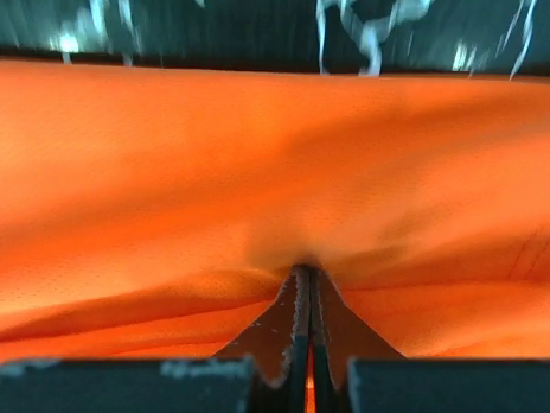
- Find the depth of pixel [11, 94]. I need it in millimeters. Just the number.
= 117
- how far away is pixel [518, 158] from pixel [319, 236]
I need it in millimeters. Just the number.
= 60
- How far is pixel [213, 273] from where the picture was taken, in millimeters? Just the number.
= 139
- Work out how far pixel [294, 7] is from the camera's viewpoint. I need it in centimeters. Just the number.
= 11.3
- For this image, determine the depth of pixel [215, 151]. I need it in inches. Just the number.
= 5.0
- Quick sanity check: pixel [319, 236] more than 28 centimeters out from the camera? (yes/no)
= No
